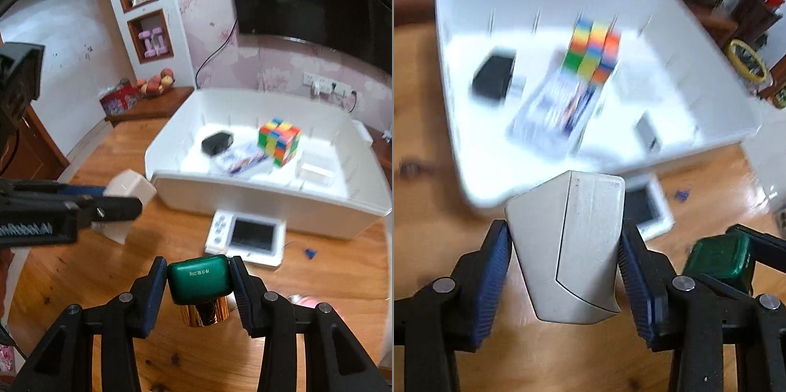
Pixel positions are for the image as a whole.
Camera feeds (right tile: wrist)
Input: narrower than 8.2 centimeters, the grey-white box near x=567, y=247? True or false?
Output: True
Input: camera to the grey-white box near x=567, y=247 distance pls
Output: 0.105 meters.
